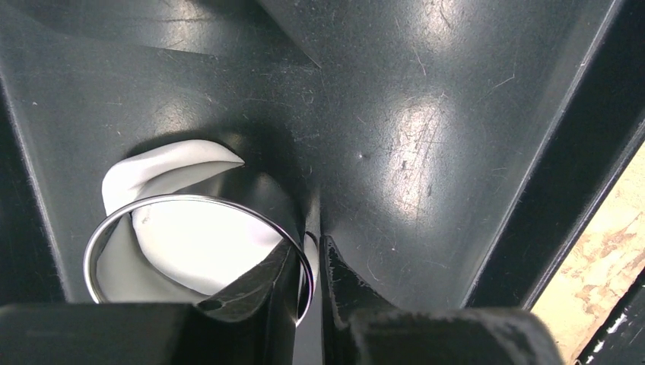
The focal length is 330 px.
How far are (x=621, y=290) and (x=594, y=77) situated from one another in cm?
14.5

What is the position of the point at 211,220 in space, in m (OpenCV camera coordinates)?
(-0.050, 0.015, 0.141)

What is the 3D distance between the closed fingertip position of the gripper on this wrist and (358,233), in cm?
2.4

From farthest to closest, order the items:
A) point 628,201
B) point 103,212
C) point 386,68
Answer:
1. point 628,201
2. point 103,212
3. point 386,68

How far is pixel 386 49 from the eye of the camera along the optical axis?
0.383ft

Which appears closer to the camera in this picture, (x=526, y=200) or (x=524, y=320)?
(x=524, y=320)

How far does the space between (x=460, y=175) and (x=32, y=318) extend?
14.4cm

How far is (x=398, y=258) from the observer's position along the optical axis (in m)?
0.166

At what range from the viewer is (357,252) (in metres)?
0.162

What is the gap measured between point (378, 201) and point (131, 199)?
4.05 inches

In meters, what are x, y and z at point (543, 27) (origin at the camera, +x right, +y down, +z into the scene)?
(0.078, -0.057, 0.117)

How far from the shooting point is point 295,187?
14.2 cm

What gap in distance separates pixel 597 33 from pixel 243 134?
0.137 m

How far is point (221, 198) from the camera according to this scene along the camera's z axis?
109 millimetres

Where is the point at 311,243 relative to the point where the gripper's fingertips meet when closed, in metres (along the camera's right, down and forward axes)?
(0.001, 0.002, 0.001)

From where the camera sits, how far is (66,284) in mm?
158

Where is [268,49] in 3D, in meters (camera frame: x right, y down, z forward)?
(-0.021, -0.047, 0.114)

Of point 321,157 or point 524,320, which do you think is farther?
point 321,157

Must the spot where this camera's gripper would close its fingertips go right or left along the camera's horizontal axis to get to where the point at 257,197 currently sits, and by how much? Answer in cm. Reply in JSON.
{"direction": "left", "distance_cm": 1.8}

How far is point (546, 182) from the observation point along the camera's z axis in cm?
14.1

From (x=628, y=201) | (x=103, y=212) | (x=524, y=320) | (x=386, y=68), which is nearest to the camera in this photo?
(x=524, y=320)

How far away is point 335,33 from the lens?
11.3 centimetres

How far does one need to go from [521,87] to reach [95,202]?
0.593 ft

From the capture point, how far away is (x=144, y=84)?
4.56 inches

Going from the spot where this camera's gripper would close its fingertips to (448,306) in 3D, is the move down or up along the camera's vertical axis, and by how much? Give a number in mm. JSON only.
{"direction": "down", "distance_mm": 45}

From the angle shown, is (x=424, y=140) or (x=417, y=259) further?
(x=417, y=259)
